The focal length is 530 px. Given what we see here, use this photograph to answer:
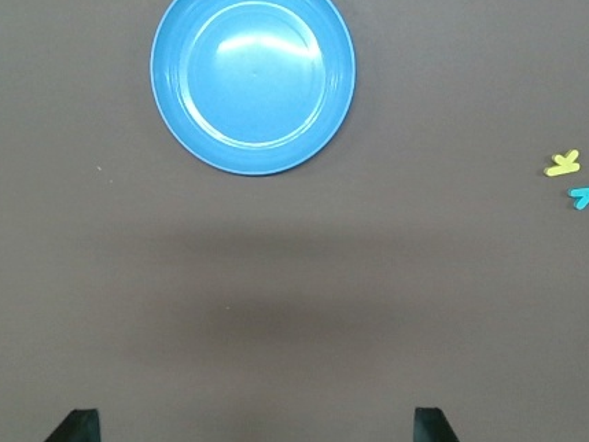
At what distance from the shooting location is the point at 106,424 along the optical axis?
2.028 feet

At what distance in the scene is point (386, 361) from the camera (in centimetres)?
59.5

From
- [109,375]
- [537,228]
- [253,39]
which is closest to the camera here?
[253,39]

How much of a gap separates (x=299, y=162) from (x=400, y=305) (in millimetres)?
193

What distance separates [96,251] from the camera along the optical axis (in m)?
0.575

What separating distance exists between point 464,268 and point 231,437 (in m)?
0.329

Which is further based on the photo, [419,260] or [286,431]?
[286,431]

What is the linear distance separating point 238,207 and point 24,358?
30.5cm

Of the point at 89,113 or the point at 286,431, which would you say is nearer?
the point at 89,113

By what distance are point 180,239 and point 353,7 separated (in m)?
0.296

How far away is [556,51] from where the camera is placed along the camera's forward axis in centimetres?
52.4

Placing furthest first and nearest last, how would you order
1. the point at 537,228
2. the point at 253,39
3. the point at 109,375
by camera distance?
1. the point at 109,375
2. the point at 537,228
3. the point at 253,39

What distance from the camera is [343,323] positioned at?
586 mm

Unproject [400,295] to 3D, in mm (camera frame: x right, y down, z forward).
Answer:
(115, 81, 579)

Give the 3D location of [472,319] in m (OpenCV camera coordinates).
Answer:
(0.196, 0.108, 0.583)

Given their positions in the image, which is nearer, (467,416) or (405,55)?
(405,55)

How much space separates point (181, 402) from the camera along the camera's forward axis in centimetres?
61.0

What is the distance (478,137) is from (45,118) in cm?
44.6

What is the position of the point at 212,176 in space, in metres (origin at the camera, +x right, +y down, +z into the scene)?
(-0.086, -0.047, 0.556)

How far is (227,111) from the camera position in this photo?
534 mm

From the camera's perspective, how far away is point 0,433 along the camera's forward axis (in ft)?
2.045

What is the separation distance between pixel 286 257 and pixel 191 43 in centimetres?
23.8

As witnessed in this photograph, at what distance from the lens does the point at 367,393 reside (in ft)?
1.979
